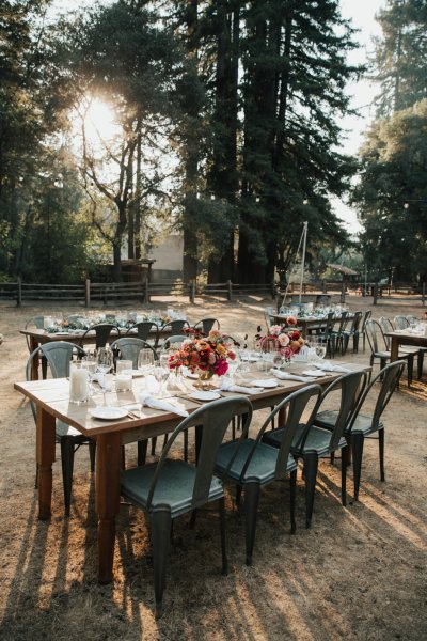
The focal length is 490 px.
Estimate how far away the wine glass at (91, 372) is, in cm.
338.7
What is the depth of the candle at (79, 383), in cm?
310.0
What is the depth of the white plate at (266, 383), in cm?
371.5
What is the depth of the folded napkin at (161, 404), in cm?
301.8
